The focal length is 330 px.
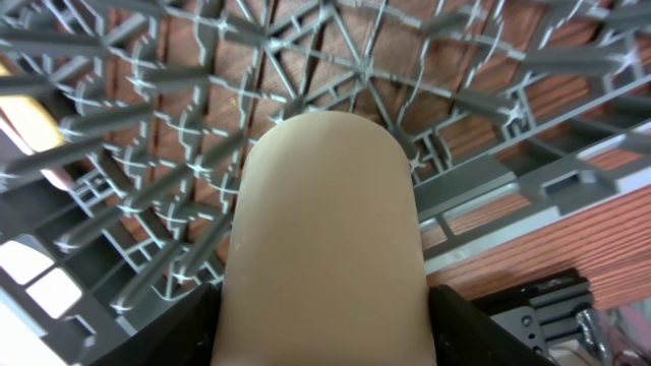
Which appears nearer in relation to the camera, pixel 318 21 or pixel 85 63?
pixel 318 21

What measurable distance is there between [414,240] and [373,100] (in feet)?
0.536

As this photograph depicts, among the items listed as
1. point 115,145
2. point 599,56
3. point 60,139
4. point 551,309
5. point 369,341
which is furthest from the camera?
point 551,309

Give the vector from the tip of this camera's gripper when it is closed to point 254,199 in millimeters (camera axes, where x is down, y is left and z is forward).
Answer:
(-29, 20, 3)

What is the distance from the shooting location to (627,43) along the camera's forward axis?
21.8 cm

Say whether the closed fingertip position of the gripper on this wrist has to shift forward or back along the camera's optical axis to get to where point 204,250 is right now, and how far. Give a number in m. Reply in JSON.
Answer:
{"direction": "forward", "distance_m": 0.136}

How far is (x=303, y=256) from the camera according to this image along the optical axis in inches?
3.13

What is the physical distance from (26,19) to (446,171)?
32.2cm

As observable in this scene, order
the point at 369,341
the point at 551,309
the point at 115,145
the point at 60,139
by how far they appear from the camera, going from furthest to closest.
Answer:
1. the point at 551,309
2. the point at 115,145
3. the point at 60,139
4. the point at 369,341

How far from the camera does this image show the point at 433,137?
0.246 m

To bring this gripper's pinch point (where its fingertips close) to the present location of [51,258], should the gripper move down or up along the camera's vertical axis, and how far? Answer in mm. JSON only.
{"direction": "down", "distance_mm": 21}

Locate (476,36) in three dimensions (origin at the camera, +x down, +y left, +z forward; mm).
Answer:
(-97, -102, 218)

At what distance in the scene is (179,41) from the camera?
0.777 ft

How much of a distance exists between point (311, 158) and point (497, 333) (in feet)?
0.206

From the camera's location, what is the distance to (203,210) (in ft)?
0.908

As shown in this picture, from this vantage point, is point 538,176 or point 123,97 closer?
point 538,176

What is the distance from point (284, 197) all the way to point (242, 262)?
2.1cm

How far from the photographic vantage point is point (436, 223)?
0.213 meters

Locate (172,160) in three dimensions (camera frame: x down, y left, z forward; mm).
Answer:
(-17, 121, 266)

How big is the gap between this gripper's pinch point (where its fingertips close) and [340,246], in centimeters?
2.4

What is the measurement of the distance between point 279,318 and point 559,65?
0.237 m

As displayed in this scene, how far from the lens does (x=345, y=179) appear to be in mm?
93

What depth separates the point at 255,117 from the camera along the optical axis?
0.251 metres

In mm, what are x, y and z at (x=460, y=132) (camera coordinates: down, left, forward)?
(-37, -104, 249)

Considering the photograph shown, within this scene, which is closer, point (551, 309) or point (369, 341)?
point (369, 341)

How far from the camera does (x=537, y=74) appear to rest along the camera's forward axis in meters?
0.227

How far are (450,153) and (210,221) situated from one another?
0.205 m
